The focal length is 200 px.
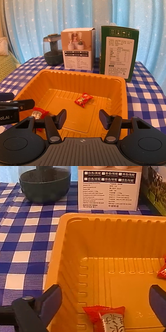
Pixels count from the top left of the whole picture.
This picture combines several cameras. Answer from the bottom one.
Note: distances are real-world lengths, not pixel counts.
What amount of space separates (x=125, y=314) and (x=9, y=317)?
18.5 cm

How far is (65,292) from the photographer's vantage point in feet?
0.744

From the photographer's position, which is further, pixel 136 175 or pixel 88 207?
pixel 88 207

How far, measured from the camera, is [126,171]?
1.292 ft

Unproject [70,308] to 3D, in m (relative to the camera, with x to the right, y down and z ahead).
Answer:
(-0.015, 0.069, 0.230)

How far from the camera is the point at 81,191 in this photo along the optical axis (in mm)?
429

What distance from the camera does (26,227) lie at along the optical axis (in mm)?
399

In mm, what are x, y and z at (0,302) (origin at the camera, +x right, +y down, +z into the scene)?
(-116, 75, 260)

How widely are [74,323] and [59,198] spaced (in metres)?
0.331

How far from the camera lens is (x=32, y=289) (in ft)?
0.917

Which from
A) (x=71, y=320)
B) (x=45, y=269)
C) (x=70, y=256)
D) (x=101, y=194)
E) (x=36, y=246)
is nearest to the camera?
(x=71, y=320)

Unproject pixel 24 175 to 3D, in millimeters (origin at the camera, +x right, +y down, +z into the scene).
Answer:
(-139, -170, 442)

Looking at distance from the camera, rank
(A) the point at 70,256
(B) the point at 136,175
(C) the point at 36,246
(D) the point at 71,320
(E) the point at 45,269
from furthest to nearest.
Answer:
(B) the point at 136,175, (C) the point at 36,246, (E) the point at 45,269, (A) the point at 70,256, (D) the point at 71,320

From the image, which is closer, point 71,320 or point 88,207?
point 71,320

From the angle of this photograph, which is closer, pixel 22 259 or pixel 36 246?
pixel 22 259

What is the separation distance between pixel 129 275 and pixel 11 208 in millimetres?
323

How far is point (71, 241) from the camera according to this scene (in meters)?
0.287

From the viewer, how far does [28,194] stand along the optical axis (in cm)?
46.1

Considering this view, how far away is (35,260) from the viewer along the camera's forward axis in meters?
0.323

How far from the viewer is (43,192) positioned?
0.450m

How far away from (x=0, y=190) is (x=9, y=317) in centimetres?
54.8

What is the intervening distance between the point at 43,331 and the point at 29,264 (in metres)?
0.255

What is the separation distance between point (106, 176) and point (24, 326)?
1.254 ft
